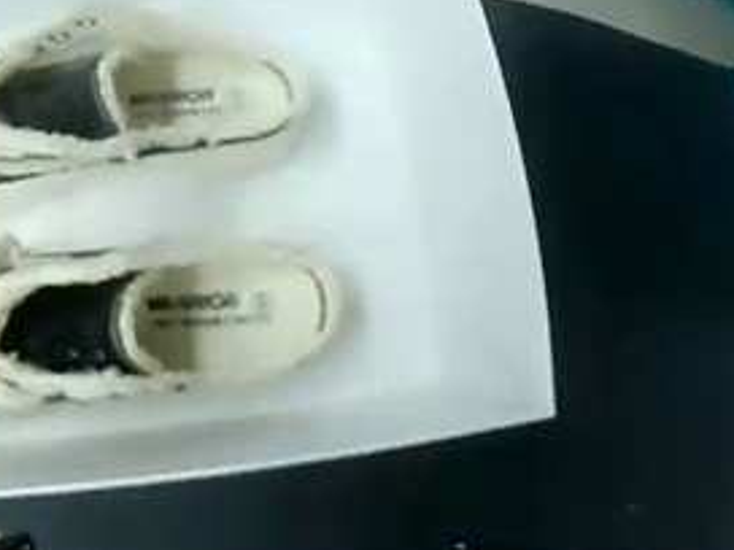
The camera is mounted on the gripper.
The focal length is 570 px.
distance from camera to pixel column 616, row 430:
39.0 cm
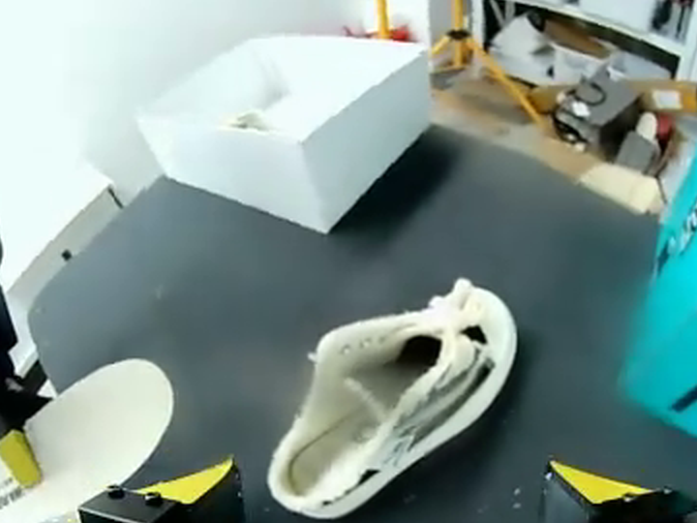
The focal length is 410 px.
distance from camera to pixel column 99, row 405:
24.8 cm
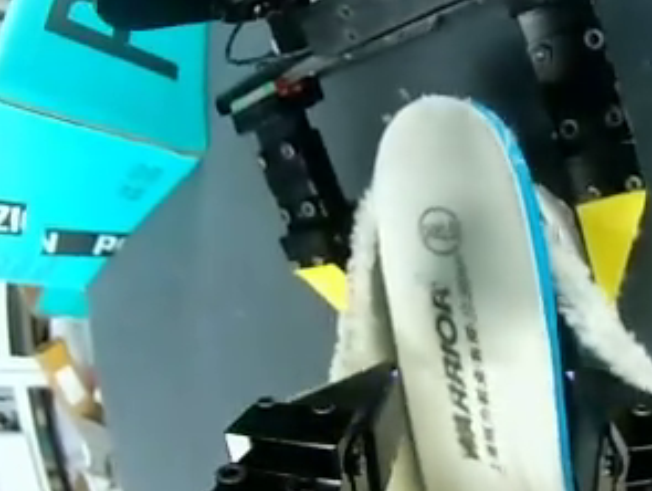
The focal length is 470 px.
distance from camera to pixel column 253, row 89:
15.6 cm
